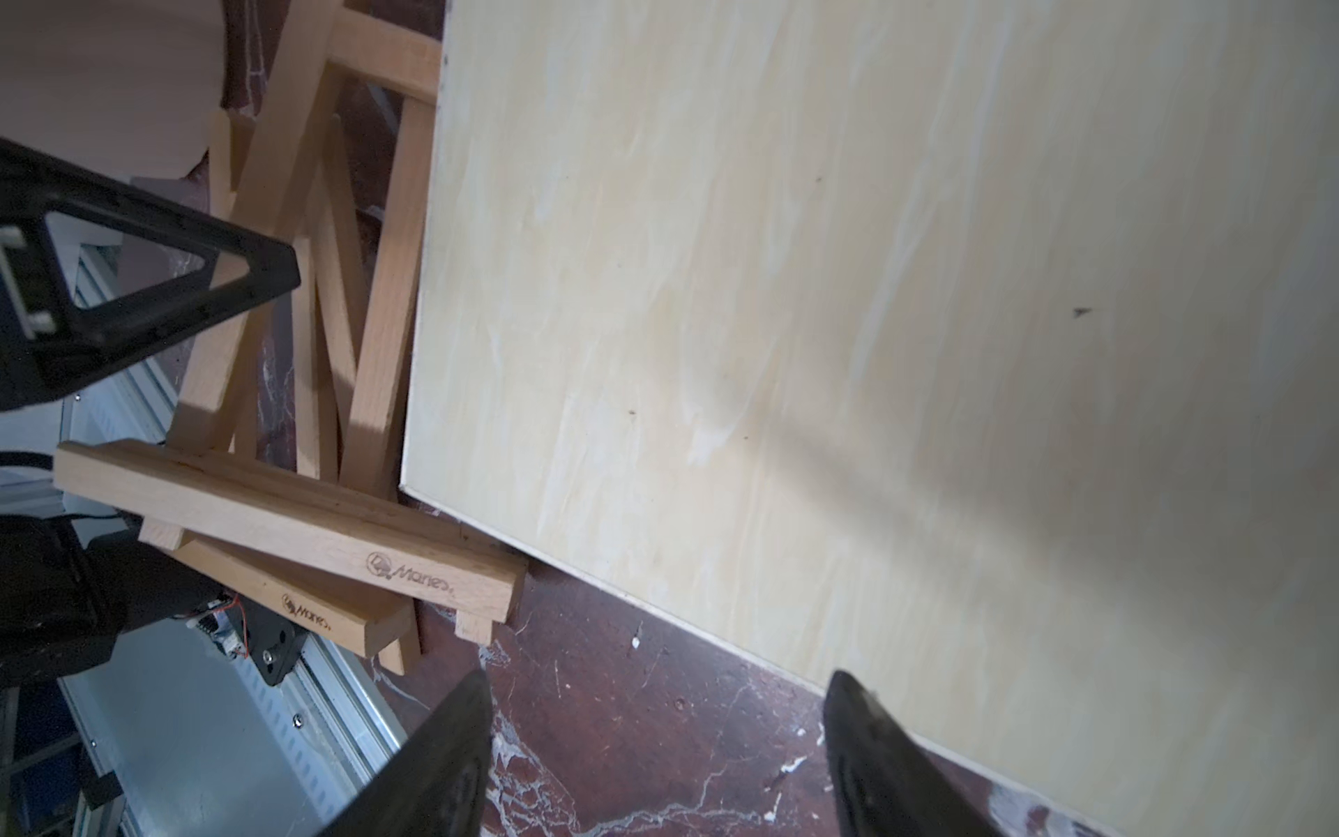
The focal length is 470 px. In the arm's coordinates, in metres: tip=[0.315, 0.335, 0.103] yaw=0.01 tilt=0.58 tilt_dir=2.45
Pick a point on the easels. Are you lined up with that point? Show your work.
Easels: at (290, 523)
Where the gripper would land: (748, 567)
Gap right in the image ~ -0.180 m
Gap up in the image ~ 0.000 m
Image right, in the arm's axes = (cos(yaw), sin(yaw)) = (cos(0.01), sin(0.01)) = (1.000, 0.010)
Image up, in the arm's axes = (-sin(yaw), cos(yaw)) = (-0.010, 1.000)
Move = gap right * image right + gap up * image up = -0.180 * (1.000, 0.010) + 0.000 * (-0.010, 1.000) = (-0.180, -0.002) m
New position = tip + move = (0.315, 0.335) + (-0.180, -0.002) = (0.135, 0.333) m
Length of the move = sqrt((-0.180)**2 + (-0.002)**2) = 0.180 m
Lined up (within 0.02 m)? 0.180 >= 0.02, so no
